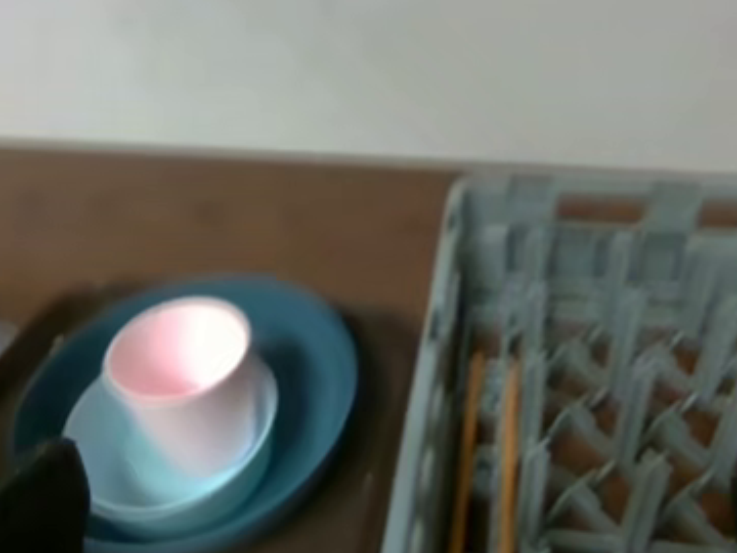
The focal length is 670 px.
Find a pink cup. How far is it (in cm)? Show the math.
Position in the image: (183, 371)
Edges: (146, 311), (250, 446)
Span in the image = √((250 − 146)² + (446 − 311)²) = 170 px
Real span ≈ 9.7 cm
Distance from the camera = focal length × real span / span in the image = 670 × 9.7 / 170 = 38.2 cm
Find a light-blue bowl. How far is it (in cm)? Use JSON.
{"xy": [123, 457], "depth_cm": 39.9}
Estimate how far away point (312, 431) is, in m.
0.41
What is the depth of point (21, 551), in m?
0.08
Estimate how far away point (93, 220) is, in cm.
62.9
